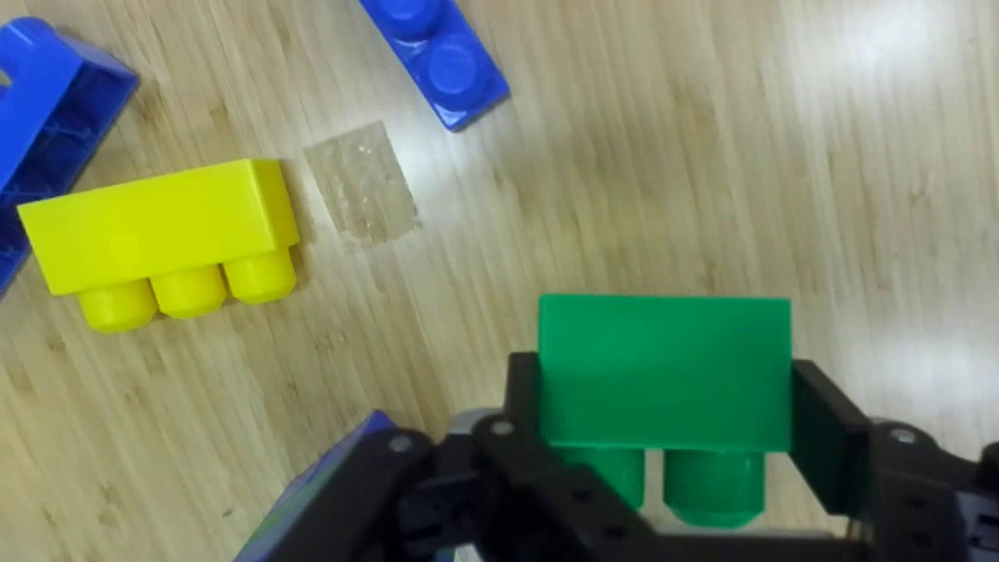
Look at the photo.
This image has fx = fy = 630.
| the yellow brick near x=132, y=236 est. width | 6 centimeters |
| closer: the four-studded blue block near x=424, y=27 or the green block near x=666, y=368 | the green block |
